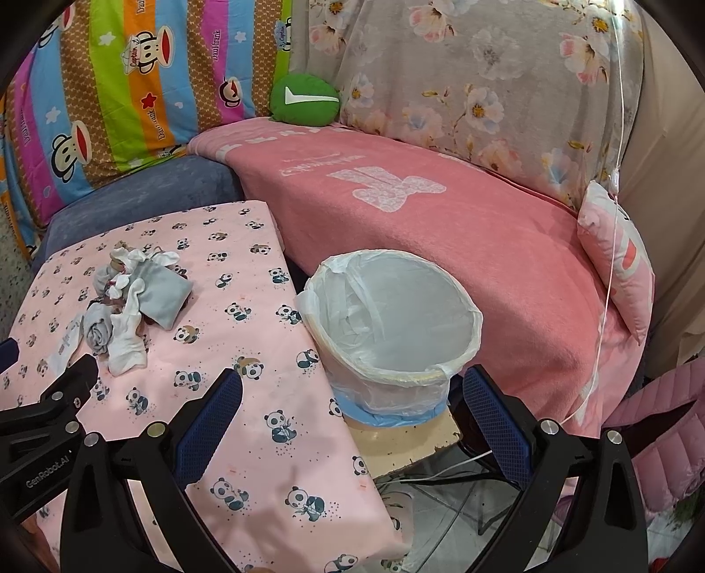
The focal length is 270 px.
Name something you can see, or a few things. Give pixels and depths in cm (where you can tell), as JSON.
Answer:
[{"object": "low tan board", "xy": [410, 445], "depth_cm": 45.3}, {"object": "bin", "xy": [392, 326], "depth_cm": 53.4}, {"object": "striped quilt", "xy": [132, 88]}, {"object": "floral cover", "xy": [485, 79], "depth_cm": 63.1}, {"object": "green cushion", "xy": [304, 102], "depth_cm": 103.1}]

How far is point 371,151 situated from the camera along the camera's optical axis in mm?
814

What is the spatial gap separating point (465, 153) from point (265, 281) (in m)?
0.91

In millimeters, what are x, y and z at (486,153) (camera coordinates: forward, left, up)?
(819, -484, 525)

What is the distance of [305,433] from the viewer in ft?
0.78

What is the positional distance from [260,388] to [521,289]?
1.334 ft

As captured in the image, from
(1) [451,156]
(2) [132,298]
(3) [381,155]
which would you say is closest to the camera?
(2) [132,298]

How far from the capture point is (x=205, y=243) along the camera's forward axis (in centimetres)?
43.3

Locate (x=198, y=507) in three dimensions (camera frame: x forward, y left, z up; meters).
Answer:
(0.161, 0.141, -0.190)

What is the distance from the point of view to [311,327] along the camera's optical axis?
0.32m

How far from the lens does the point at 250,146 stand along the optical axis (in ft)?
2.52

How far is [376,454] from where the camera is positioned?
437 mm

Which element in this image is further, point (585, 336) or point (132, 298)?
point (585, 336)

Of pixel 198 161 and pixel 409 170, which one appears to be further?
pixel 198 161

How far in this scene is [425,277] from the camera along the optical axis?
447 millimetres

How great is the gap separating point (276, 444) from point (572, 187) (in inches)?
41.47

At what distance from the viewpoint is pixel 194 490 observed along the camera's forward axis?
0.17 m

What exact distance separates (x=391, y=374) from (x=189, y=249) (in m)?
0.40
